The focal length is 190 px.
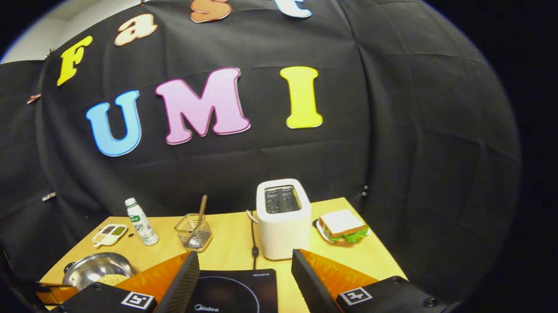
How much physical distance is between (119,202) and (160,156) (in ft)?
1.26

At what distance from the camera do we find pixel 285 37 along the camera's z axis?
710 millimetres

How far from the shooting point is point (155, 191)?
71.2 centimetres

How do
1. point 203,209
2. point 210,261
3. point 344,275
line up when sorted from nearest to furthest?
1. point 344,275
2. point 210,261
3. point 203,209

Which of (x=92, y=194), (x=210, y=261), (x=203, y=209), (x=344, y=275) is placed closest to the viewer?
(x=344, y=275)

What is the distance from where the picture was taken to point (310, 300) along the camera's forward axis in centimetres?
8.1

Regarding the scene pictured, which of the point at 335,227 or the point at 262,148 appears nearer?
the point at 335,227

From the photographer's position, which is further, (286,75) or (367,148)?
(367,148)

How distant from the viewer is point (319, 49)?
2.489ft

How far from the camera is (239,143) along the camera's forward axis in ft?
2.50

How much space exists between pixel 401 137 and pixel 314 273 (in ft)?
2.84

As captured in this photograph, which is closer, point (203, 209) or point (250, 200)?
point (203, 209)

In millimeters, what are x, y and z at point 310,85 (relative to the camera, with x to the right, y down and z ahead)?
(151, -358, 782)

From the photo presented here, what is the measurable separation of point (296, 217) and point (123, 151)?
0.78 meters

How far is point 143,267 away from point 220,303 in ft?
1.07

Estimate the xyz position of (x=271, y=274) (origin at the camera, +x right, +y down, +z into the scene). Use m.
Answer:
(-0.004, 0.278, 0.323)

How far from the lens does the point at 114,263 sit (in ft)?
0.95

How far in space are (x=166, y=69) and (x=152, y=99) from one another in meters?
0.16

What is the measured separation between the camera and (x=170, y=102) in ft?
2.12

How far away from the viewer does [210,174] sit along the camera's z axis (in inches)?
29.88

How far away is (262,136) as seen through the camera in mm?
779

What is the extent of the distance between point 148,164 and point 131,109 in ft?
0.97

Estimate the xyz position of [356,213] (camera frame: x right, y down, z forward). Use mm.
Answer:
(282, 218, 595)
